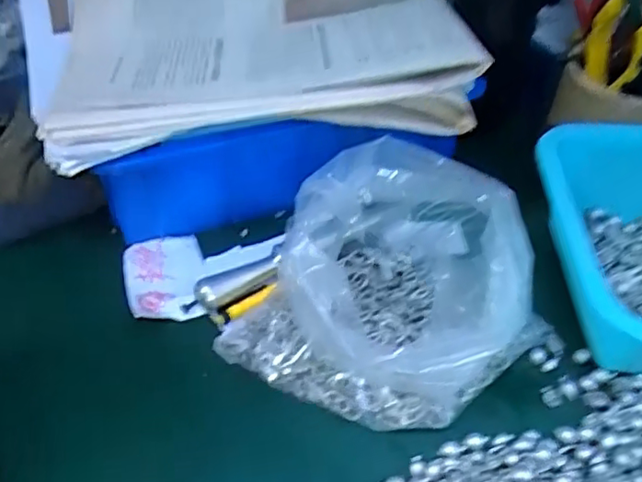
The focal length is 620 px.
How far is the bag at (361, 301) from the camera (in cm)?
36.5
